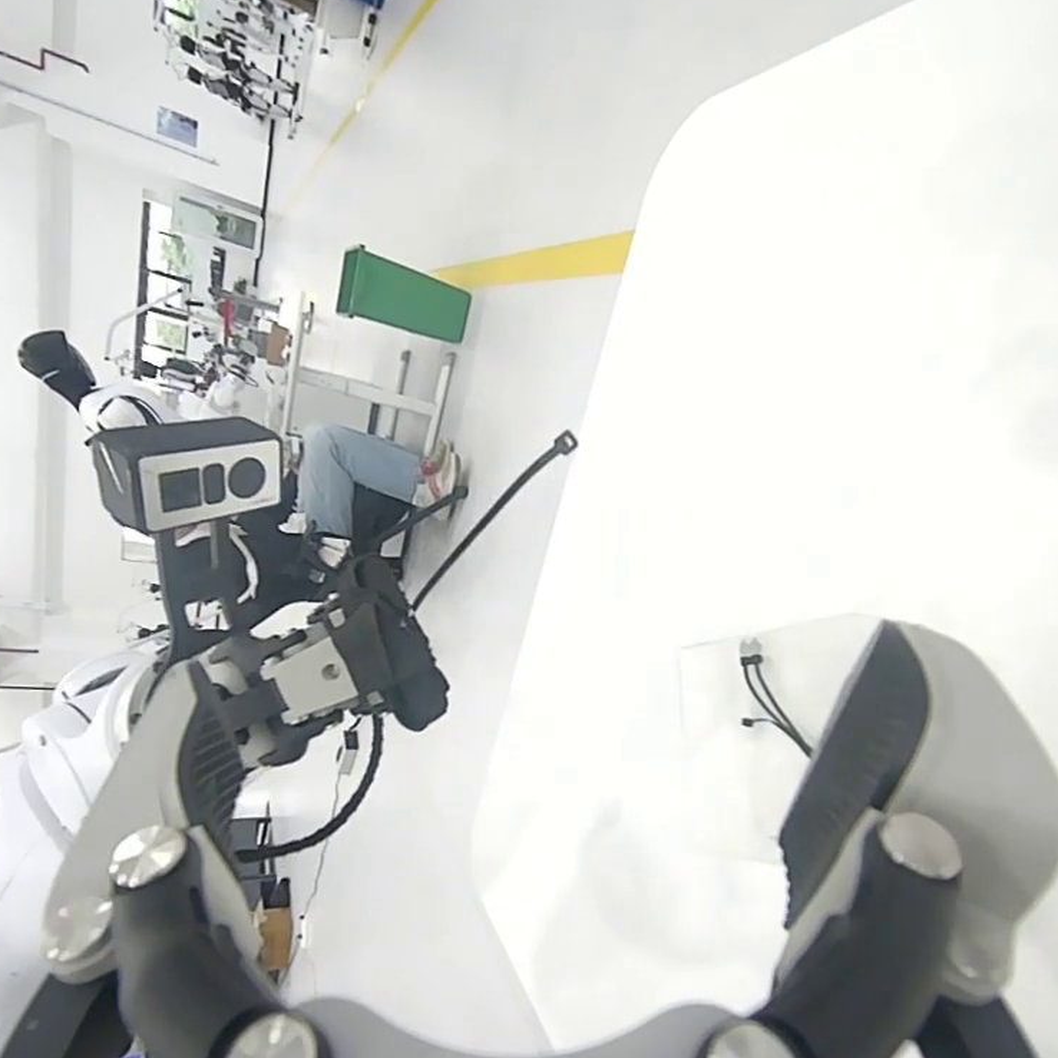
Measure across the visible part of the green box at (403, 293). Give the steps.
True size ~ 49.4 cm
Endpoints: (342, 278), (468, 310)
Size in pixels = sqrt((468 - 342)**2 + (310 - 278)**2) = 130 px
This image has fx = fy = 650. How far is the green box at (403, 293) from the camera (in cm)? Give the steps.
Depth = focal length * true size / size in pixels = 650 * 49.4 / 130 = 247.0 cm
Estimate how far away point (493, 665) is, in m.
2.127
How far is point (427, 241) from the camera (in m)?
3.076
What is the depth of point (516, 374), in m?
2.164
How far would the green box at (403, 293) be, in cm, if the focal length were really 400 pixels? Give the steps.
Depth = focal length * true size / size in pixels = 400 * 49.4 / 130 = 152.0 cm
